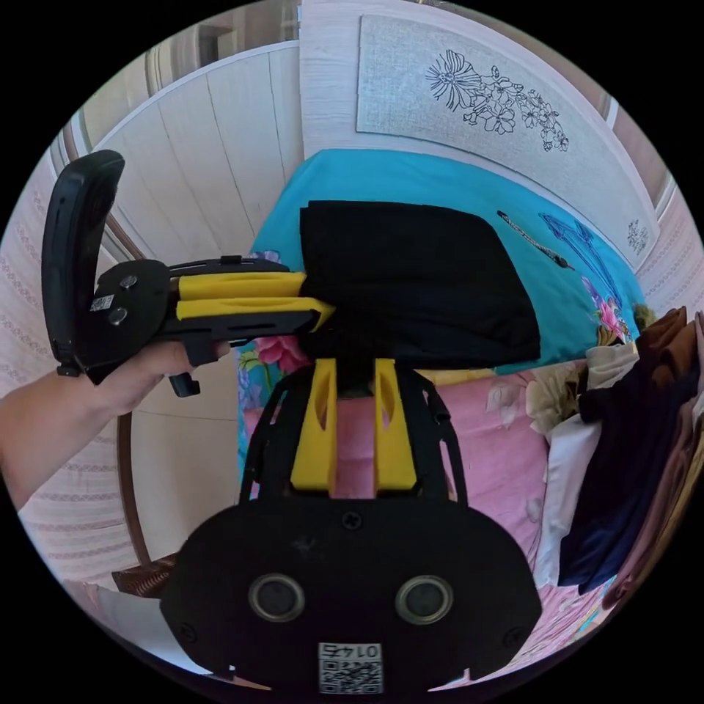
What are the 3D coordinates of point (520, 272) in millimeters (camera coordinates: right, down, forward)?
(281, -149, 263)

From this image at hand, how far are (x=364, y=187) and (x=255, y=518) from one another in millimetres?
450

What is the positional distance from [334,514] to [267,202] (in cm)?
86.4

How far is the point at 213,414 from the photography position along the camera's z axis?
2.838 ft

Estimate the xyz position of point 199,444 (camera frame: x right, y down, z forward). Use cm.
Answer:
(-79.4, 42.4, 82.5)

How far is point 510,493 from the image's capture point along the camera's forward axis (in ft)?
0.528

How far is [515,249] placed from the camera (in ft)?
0.909

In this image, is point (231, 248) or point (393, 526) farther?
point (231, 248)

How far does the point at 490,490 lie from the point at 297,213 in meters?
0.482

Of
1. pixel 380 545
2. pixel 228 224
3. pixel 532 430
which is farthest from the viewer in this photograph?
pixel 228 224

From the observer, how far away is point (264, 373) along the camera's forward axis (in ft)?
0.765

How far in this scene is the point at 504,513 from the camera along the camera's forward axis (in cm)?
15.4

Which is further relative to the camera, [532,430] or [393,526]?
[532,430]

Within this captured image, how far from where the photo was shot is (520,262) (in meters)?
0.270

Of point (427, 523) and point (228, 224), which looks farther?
point (228, 224)

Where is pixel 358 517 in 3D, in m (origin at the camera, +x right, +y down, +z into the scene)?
(0.001, 0.041, 0.045)

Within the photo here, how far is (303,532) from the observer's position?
0.041m

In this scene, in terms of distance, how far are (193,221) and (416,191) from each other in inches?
33.07

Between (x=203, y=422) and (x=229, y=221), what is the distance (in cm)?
93.5

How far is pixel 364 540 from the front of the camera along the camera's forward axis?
0.129ft

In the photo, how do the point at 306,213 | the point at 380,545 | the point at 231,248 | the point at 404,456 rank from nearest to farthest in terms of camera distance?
the point at 380,545 < the point at 404,456 < the point at 306,213 < the point at 231,248

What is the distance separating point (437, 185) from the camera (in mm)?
309

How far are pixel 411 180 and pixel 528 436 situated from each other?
18.56 inches
